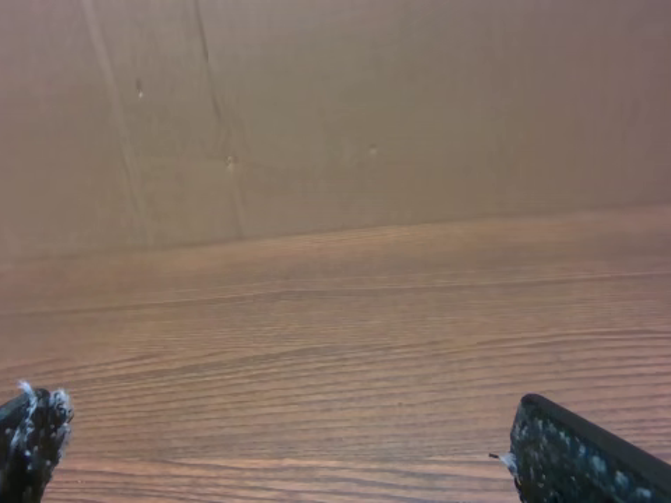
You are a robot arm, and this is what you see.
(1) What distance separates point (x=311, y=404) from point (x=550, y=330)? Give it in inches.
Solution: Approximately 8.4 inches
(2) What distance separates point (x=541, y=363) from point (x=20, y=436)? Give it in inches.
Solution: Approximately 14.4 inches
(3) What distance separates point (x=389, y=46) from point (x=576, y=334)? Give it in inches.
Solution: Approximately 14.5 inches
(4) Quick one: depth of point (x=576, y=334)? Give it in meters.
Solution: Approximately 0.395 meters
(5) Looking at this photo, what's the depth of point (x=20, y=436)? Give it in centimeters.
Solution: Approximately 7.3 centimeters
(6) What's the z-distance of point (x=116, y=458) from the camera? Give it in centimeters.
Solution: Approximately 31.7 centimeters
